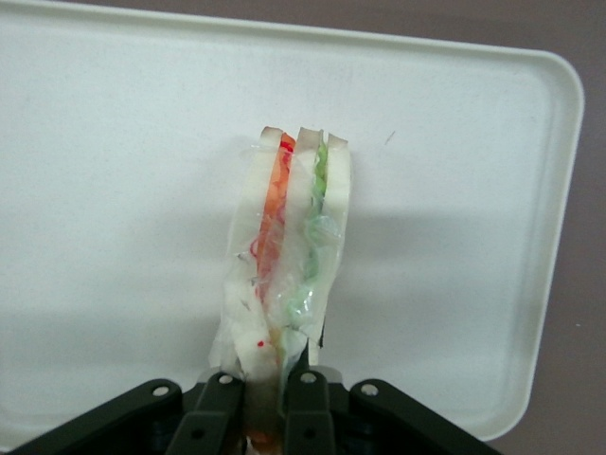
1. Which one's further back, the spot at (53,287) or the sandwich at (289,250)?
The spot at (53,287)
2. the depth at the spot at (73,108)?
207 millimetres
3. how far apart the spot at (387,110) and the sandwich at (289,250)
134 millimetres
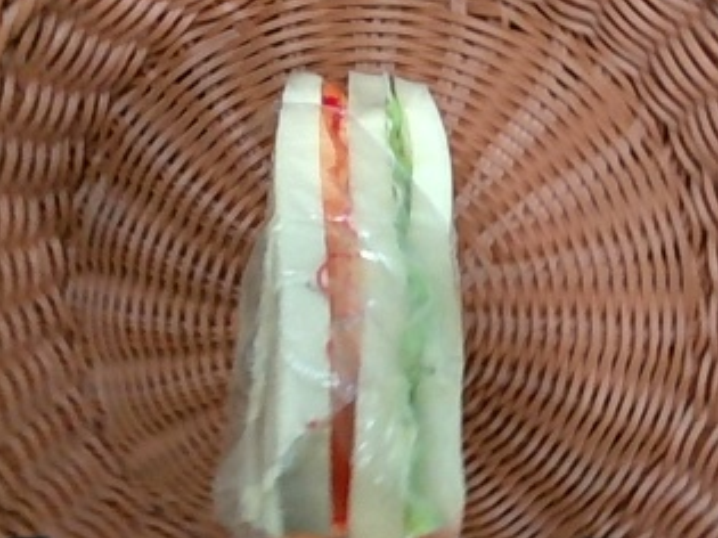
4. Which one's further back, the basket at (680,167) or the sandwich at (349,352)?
The basket
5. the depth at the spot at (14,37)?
255 millimetres
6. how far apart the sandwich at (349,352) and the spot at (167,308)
115 millimetres
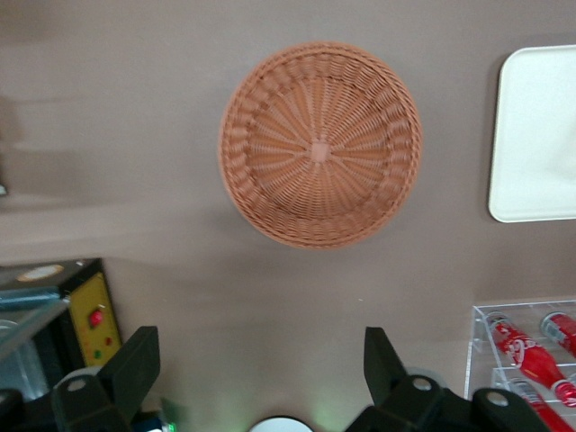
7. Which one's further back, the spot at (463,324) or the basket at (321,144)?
The spot at (463,324)
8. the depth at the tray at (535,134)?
545 millimetres
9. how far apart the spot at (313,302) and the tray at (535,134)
451 millimetres
